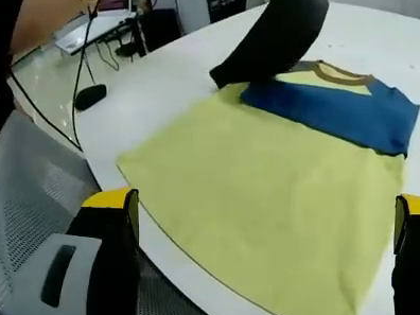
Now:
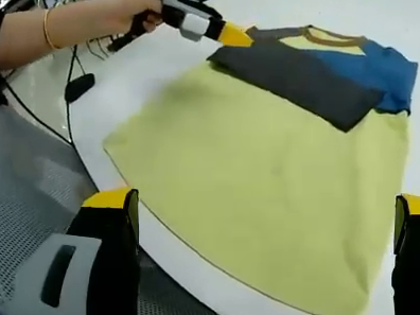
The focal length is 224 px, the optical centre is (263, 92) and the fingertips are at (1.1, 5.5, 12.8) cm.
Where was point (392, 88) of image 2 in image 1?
[394, 129]
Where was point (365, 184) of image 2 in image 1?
[361, 216]
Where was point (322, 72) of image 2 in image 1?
[330, 108]
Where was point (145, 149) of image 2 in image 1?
[159, 169]
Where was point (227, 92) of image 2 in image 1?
[240, 120]
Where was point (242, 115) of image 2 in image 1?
[253, 140]
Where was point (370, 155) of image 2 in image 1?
[368, 191]
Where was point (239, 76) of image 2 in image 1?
[252, 105]
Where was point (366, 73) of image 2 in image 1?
[370, 112]
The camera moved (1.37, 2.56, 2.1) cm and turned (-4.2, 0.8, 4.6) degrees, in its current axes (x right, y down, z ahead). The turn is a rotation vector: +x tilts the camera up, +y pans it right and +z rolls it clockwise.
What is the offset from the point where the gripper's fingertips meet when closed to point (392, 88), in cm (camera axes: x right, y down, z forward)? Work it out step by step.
Match in image 1: (394, 129)
Lens distortion: too large to triangulate
Estimated depth: about 28.0 cm
Right of the camera: about 18.4 cm
Down from the camera: about -0.6 cm
Offset = (right, down, depth) - fingertips = (18.4, -0.6, 28.0) - (1.1, 5.5, 12.8) = (17.3, -6.1, 15.2) cm
Between the fingers? no
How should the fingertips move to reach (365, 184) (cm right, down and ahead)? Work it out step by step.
Match in image 1: (361, 216)
Lens distortion: too large to triangulate
Estimated depth: about 19.0 cm
Right of the camera: about 10.0 cm
Down from the camera: about 9.0 cm
Offset = (right, down, depth) - fingertips = (10.0, 9.0, 19.0) - (1.1, 5.5, 12.8) = (8.9, 3.5, 6.2) cm
Between the fingers? no
